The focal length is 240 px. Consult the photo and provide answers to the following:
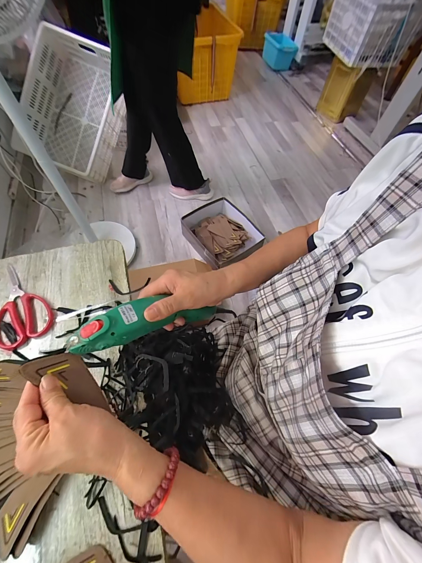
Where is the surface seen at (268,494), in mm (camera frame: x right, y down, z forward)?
(81, 300, 334)

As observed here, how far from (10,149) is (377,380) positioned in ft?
5.764

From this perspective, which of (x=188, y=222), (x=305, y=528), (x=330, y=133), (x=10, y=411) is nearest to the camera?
(x=305, y=528)

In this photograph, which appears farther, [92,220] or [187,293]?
[92,220]

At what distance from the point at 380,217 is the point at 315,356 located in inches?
5.42

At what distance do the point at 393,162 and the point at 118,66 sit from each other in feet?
3.393

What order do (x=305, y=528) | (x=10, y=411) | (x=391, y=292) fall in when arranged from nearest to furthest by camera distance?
(x=391, y=292)
(x=305, y=528)
(x=10, y=411)

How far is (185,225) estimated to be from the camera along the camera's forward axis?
1.190 metres

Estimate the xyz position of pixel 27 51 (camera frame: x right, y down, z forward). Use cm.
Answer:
(-101.1, -126.5, 130.5)

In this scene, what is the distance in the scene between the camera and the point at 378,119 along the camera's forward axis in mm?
1748

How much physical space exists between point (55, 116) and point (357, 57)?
6.690 feet

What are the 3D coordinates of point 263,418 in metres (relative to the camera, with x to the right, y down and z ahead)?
(0.072, 0.189, 0.327)

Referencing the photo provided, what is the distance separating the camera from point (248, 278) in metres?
0.354

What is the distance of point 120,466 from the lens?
0.209 meters

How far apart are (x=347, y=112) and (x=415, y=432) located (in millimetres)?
2551

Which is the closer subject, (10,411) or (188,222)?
(10,411)

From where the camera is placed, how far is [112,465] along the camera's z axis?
8.21 inches

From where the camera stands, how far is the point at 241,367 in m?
0.365

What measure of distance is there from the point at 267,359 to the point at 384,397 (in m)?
0.143

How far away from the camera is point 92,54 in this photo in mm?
1296

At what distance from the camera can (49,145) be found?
148.2 centimetres

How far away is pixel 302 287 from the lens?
26.8 cm

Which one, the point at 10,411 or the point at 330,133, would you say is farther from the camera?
the point at 330,133
